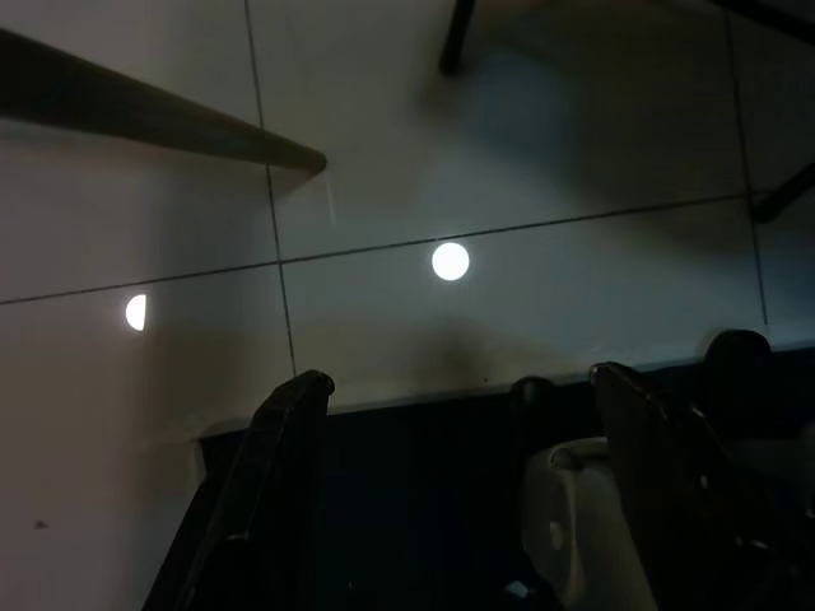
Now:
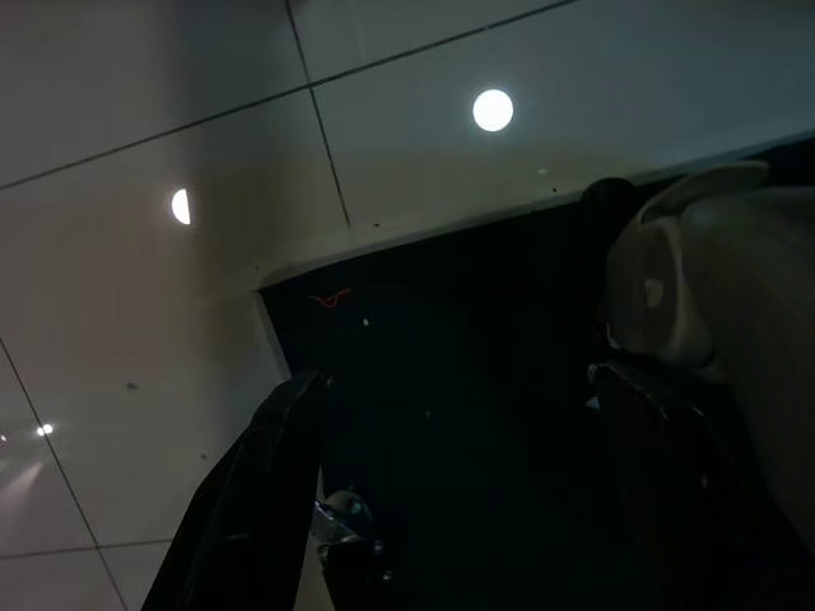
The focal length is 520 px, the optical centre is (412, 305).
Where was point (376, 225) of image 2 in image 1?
hidden
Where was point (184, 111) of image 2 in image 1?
[160, 267]
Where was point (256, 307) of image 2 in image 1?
[193, 457]
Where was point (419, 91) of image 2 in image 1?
[375, 280]
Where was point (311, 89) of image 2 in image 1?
[280, 266]
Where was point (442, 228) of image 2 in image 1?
[382, 402]
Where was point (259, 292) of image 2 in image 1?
[199, 441]
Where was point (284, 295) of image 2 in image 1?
[223, 449]
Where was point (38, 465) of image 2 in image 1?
out of view
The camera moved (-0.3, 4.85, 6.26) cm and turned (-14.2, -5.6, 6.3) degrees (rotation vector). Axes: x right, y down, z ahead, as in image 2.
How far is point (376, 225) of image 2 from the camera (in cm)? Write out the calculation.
Match in image 1: hidden, so can't triangulate
Depth ≈ 63.0 cm
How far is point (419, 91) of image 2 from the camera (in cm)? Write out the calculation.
Match in image 1: (375, 280)
Lens distortion: small
With the camera's turn undone = (375, 280) rotated by (14.2, 5.6, -6.3) degrees = (416, 149)
Parallax in y = 149 − 91 = 58 px
Pixels from centre = 149 − 305 = -156 px
Depth = (focal length × move down − pixels from centre × move ahead) / parallax = (520 × 4.85 − (-156) × 6.26) / 58 = (2522 − (-976.56)) / 58 = 3498.56 / 58 = 60.3 cm
